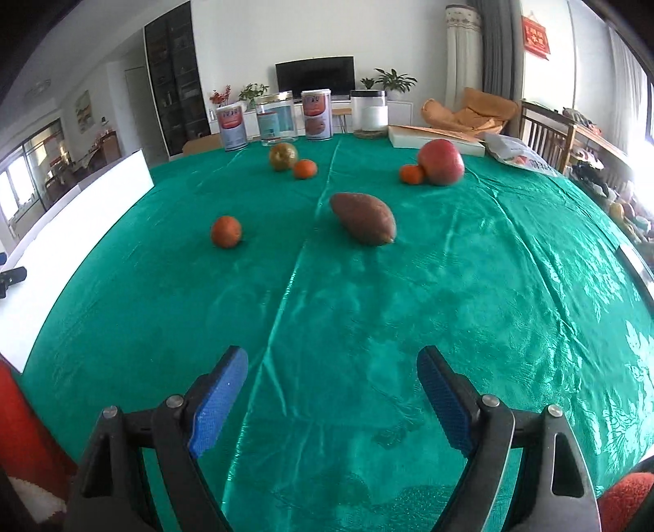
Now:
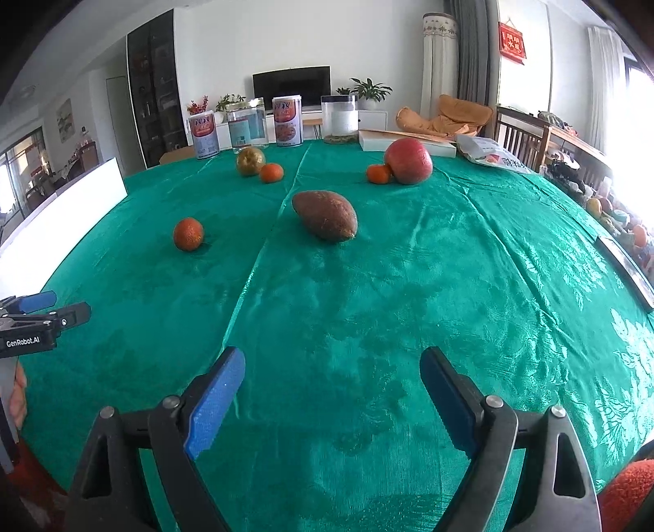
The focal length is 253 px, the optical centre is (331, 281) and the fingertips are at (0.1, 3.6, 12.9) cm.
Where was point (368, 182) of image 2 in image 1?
[402, 182]
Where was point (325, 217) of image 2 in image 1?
[365, 222]
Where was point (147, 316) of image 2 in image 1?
[188, 313]
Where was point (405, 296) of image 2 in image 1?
[440, 302]
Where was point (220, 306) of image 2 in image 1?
[263, 307]
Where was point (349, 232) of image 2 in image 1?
[388, 237]
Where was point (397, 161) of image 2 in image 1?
[431, 163]
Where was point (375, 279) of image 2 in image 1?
[412, 284]
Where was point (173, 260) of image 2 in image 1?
[211, 257]
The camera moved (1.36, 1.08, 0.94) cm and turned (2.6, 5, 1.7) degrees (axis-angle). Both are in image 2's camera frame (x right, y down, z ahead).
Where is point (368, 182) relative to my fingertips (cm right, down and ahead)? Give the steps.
In image 1: (402, 182)
Lens distortion: too large to triangulate
Estimated depth ≈ 32.0 cm
Right of the camera ≈ 5.1 cm
Down from the camera ≈ -13.5 cm
From the fingertips = (right, down, depth) − fingertips = (5.1, -13.5, 32.0) − (0.1, 3.6, 12.9) = (5.0, -17.1, 19.1) cm
Between the fingers? no
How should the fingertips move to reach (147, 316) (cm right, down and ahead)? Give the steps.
In image 1: (188, 313)
Lens distortion: too large to triangulate
Estimated depth ≈ 15.8 cm
Right of the camera ≈ -14.4 cm
Down from the camera ≈ 2.7 cm
From the fingertips = (right, down, depth) − fingertips = (-14.4, 2.7, 15.8) − (0.1, 3.6, 12.9) = (-14.5, -0.9, 2.9) cm
Between the fingers? no
